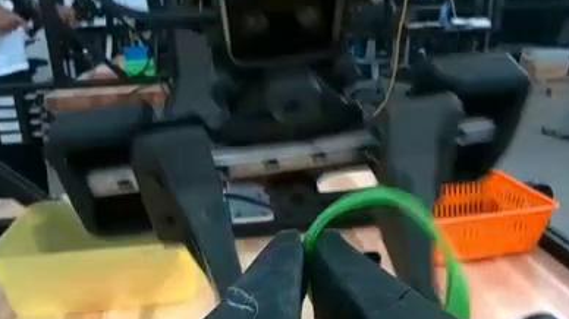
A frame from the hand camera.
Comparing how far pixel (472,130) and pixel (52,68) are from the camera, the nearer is pixel (472,130).
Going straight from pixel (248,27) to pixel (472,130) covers 4.0 inches.
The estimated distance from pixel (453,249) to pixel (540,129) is 149.5 inches.
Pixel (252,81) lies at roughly 7.6 inches from the camera.
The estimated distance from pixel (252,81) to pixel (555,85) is 200.7 inches.
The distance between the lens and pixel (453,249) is 19.0 inches.
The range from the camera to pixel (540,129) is 149.5 inches.
